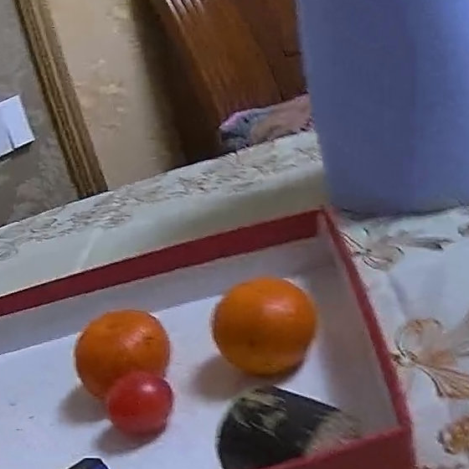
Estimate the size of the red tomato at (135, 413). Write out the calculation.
Actual span ≈ 2.8 cm
Opposite edges: (131, 440), (143, 372)
Apparent span = √((143 - 131)² + (440 - 372)²) = 69 px
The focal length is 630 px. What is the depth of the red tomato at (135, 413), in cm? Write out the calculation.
Distance = focal length × actual span / apparent span = 630 × 2.8 / 69 = 25.6 cm
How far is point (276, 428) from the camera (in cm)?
18.5
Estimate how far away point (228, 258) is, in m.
0.340
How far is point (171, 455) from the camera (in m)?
0.234
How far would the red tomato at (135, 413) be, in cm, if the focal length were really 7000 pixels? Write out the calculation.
Distance = focal length × actual span / apparent span = 7000 × 2.8 / 69 = 284.1 cm
